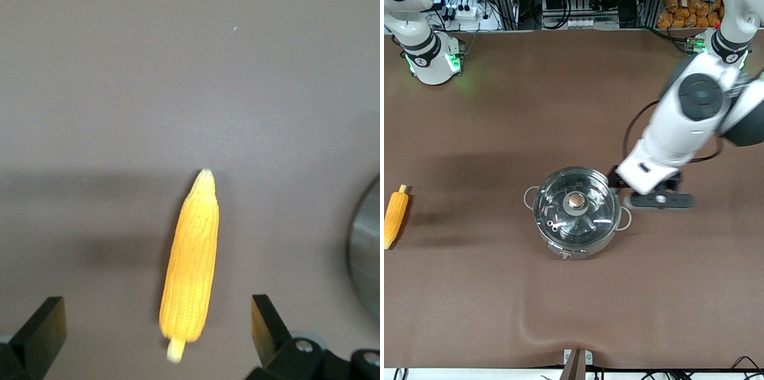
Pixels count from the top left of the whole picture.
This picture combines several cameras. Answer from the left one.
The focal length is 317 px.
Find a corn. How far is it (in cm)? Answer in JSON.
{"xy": [192, 266], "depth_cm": 29.7}
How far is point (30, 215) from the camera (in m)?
0.333
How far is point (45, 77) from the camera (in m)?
0.322
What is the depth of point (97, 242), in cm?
33.8
